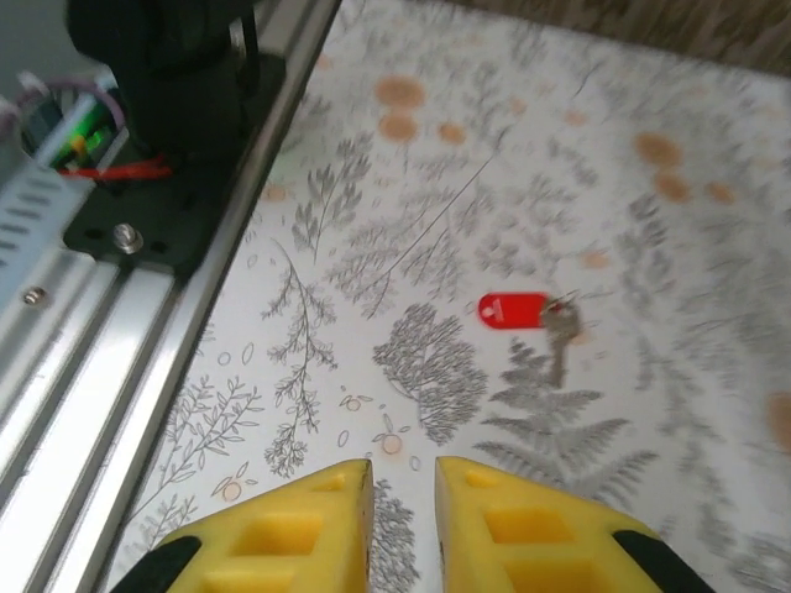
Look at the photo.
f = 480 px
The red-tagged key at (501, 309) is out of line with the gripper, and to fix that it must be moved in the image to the left.
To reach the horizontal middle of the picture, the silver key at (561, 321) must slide left.
